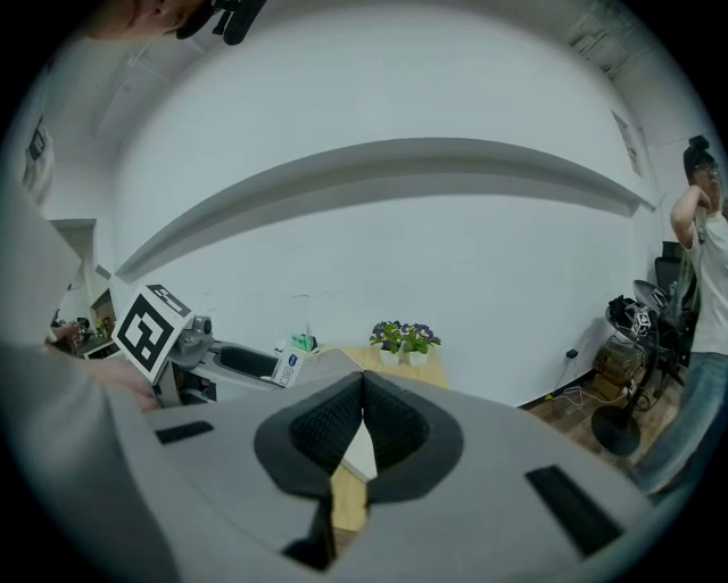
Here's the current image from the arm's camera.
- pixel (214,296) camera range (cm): 77.7
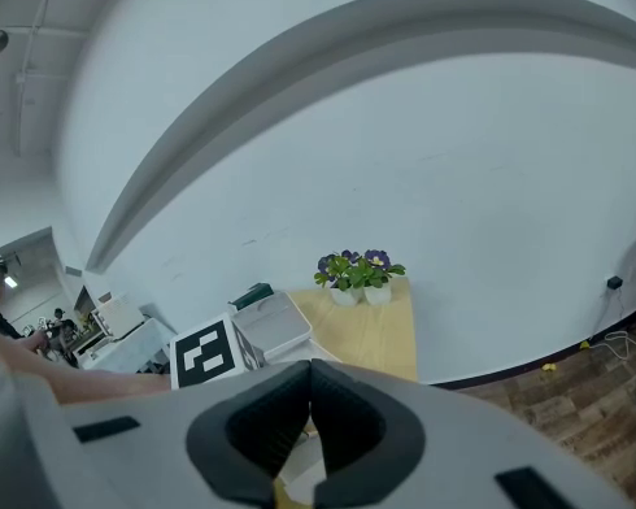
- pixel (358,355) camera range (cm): 36.1
